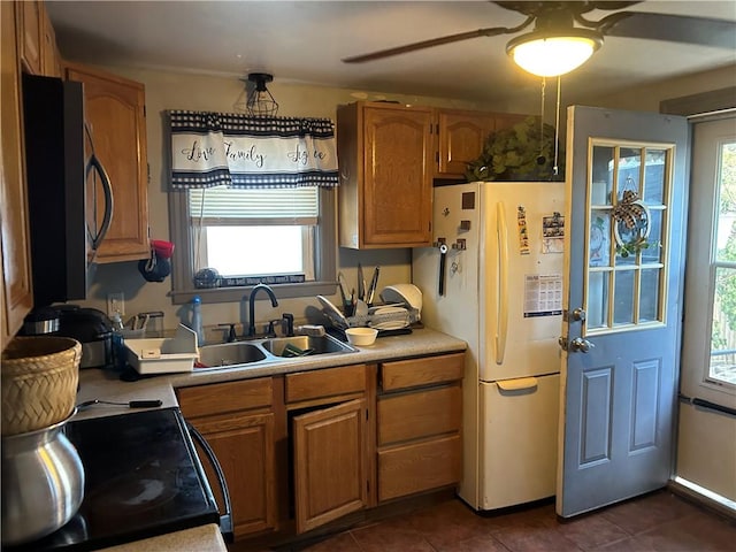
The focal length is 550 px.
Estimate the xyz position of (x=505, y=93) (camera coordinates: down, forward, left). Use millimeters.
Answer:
(-1103, 3330, -832)

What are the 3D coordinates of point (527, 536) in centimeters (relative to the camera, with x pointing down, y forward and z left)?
(124, 262, -76)

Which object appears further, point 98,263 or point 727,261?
point 727,261

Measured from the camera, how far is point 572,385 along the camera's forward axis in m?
2.62

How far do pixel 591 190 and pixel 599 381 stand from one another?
93 centimetres

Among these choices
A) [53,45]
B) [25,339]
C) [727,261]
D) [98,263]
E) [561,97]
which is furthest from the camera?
[561,97]

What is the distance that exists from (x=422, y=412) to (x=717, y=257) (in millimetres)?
1723

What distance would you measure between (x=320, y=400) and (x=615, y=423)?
1500 millimetres

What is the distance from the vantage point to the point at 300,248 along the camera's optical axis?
3174mm

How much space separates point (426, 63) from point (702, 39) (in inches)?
44.8

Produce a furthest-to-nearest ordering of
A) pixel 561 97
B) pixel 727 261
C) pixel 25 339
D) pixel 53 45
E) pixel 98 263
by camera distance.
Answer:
pixel 561 97 → pixel 727 261 → pixel 98 263 → pixel 53 45 → pixel 25 339

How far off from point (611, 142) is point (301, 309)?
1808 mm

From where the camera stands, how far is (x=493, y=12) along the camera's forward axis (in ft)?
6.32

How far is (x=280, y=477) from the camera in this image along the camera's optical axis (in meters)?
2.50

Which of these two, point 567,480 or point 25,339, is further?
point 567,480

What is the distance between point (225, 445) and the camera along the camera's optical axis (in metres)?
2.35

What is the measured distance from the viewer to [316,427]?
96.9 inches

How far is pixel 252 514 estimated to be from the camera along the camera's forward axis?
2.43 m

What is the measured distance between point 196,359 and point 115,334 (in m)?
0.38

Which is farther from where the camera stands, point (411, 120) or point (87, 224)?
point (411, 120)

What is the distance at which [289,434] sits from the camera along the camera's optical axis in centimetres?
250

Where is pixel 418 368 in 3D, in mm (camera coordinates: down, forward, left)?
(458, 2725, -248)

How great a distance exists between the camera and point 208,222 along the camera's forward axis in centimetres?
291
